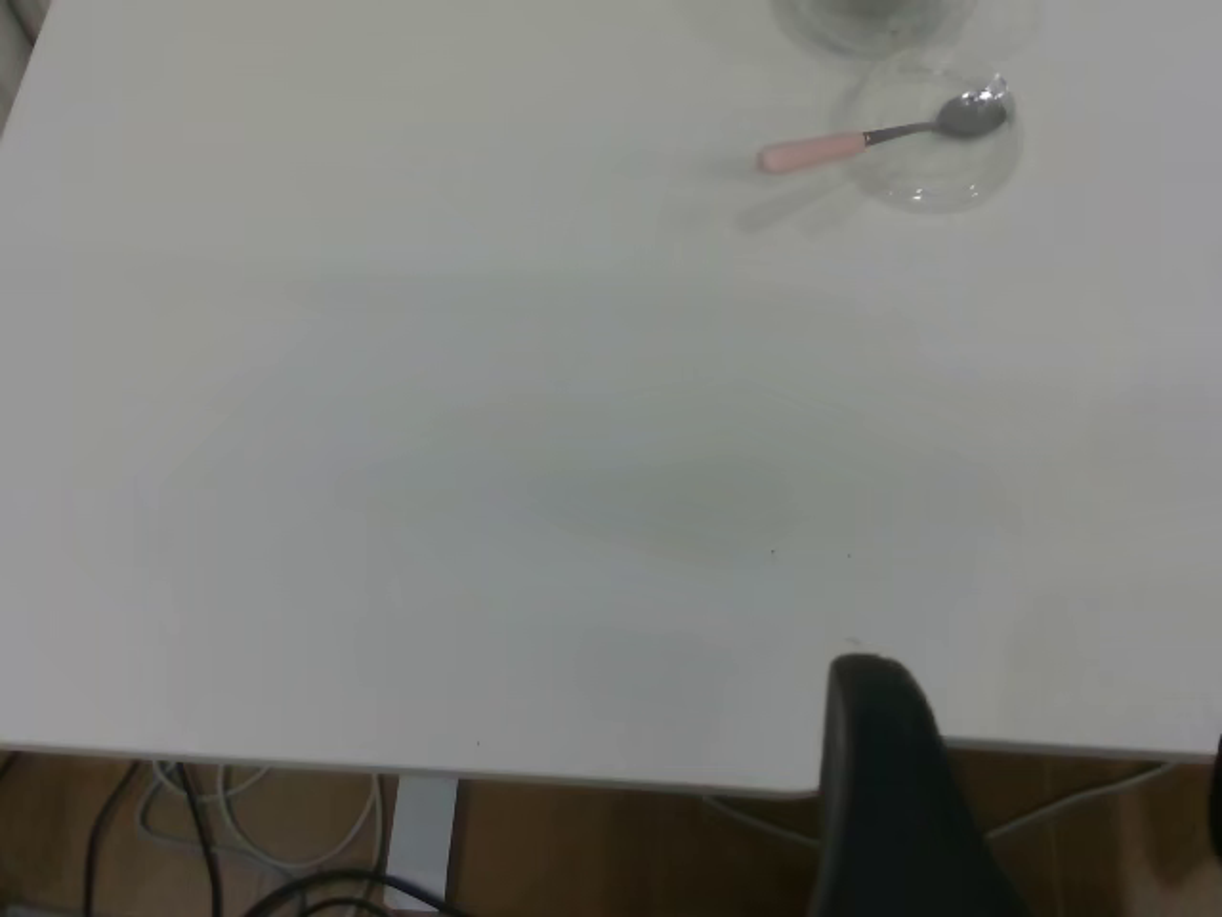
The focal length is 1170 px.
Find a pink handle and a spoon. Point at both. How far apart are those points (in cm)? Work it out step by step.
Pink handle: at (799, 153), depth: about 56.9 cm
Spoon: at (974, 113), depth: about 57.7 cm
Gap in the image plane: about 8.9 cm
Depth gap = 57.7 - 56.9 = 0.8 cm
Distance = sqrt(gap in the image plane^2 + depth gap^2) = sqrt(8.9^2 + 0.8^2) = 8.9 cm
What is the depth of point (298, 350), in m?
0.522
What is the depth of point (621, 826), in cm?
102.8
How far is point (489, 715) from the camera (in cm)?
45.7
